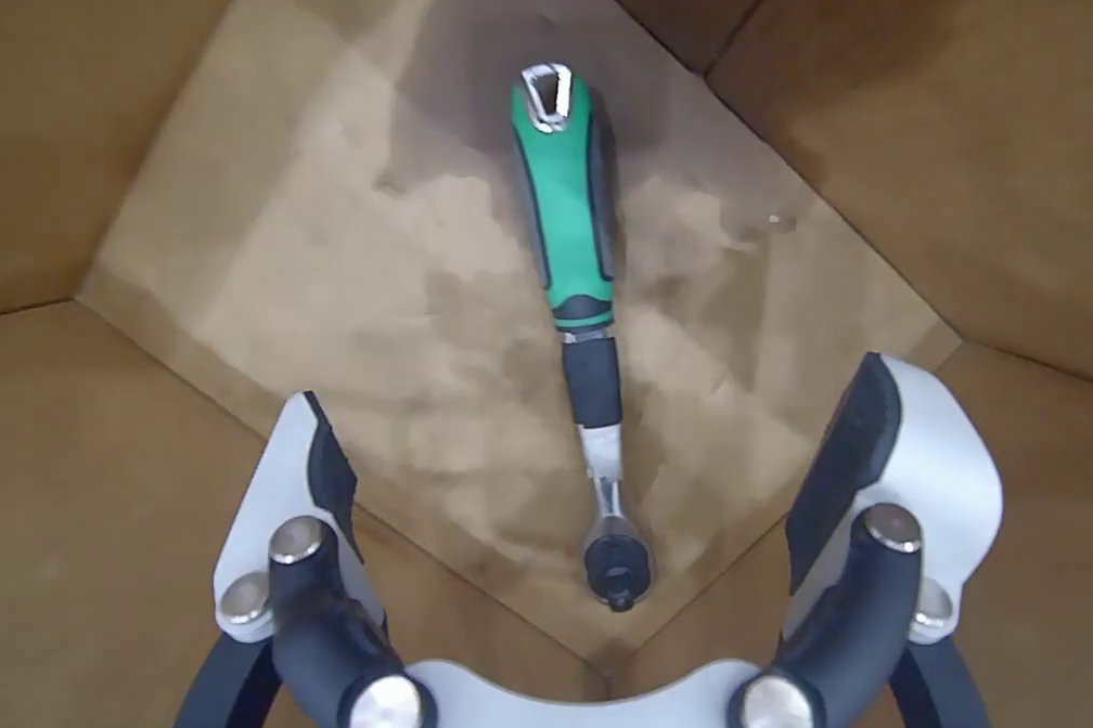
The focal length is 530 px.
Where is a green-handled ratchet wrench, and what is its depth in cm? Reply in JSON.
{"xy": [558, 116], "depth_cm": 16.2}
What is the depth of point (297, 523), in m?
0.082
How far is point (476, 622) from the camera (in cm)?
21.8
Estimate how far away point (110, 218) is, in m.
0.193
